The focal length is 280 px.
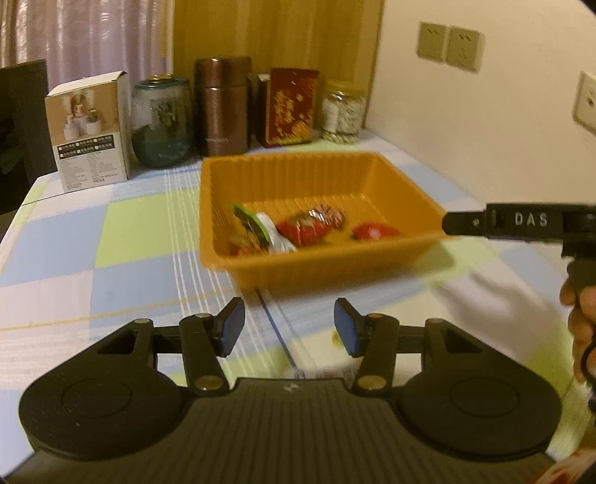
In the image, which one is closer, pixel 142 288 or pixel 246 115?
pixel 142 288

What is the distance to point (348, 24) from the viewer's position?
20.31 inches

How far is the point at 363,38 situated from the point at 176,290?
0.69 meters

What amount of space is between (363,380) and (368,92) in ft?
2.52

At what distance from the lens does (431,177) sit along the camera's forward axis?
0.52 meters

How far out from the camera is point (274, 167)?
14.75 inches

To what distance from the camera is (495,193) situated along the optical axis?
1.390ft

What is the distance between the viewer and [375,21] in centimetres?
53.0

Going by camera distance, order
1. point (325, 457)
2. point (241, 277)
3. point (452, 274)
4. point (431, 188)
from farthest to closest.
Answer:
point (431, 188) > point (452, 274) > point (241, 277) > point (325, 457)

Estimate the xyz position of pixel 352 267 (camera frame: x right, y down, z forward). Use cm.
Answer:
(6.0, 3.0, 26.7)

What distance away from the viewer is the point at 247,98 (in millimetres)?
473

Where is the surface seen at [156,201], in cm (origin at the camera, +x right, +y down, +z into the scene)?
(-19.9, -5.1, 37.6)

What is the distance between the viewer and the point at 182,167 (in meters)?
0.47

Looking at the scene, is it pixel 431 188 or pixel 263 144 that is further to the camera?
pixel 263 144

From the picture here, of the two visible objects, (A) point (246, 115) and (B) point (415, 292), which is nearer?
(B) point (415, 292)

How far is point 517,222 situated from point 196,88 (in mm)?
504

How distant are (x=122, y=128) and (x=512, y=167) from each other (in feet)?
2.23

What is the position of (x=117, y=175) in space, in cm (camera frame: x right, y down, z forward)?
(-29.8, -10.3, 40.3)

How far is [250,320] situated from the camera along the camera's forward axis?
0.24m

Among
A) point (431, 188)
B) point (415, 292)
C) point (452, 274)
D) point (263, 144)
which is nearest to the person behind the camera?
point (415, 292)

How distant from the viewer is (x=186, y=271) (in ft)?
0.92

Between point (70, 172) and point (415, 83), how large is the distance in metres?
0.73

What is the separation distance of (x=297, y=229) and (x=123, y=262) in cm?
20.3
